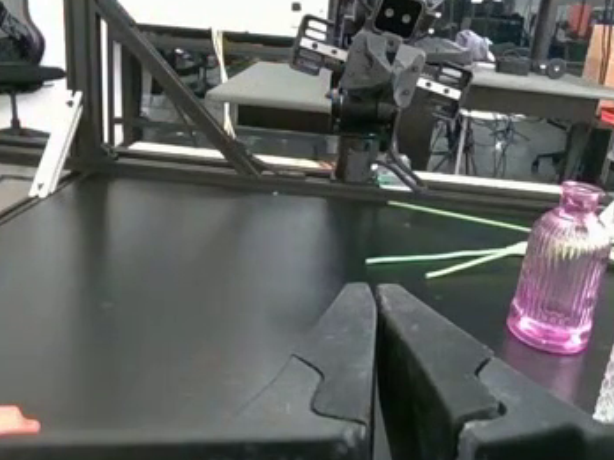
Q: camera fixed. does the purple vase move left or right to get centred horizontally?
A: Left.
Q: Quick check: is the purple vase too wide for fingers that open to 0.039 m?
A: Yes.
